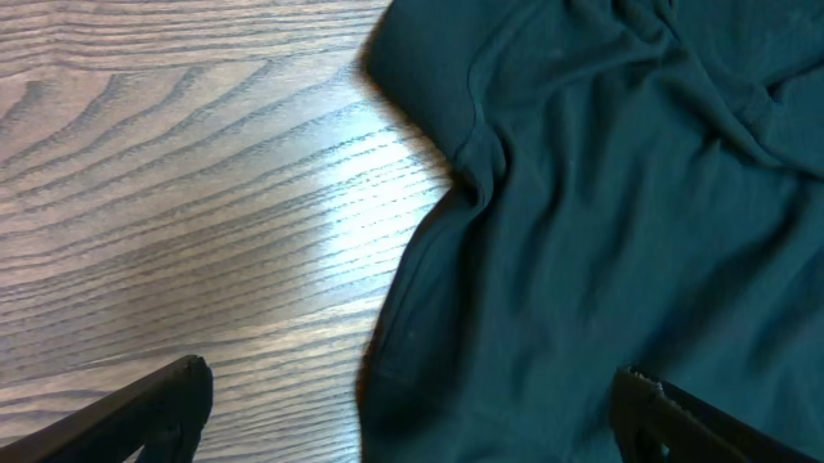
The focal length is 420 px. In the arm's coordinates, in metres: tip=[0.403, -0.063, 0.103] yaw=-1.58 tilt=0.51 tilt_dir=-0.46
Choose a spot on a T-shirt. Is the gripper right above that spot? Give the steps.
T-shirt: at (613, 251)
Spot straight below the gripper: (357, 300)
Offset right in the picture ≈ 0.145 m
Offset up in the picture ≈ 0.023 m
Picture right, in the arm's axes = (cos(yaw), sin(yaw)) = (cos(-1.58), sin(-1.58)) = (-0.009, -1.000)
Picture up, in the arm's axes = (-sin(yaw), cos(yaw)) = (1.000, -0.009)
Move = offset right · picture right + offset up · picture up = 0.145 · (-0.009, -1.000) + 0.023 · (1.000, -0.009) = (0.022, -0.145) m
Goal = tip + move = (0.403, -0.063) + (0.022, -0.145) = (0.425, -0.208) m
Length of the move = √(0.022² + (-0.145)²) = 0.147 m
Lined up (within 0.02 m)? 0.147 ≥ 0.02, so no
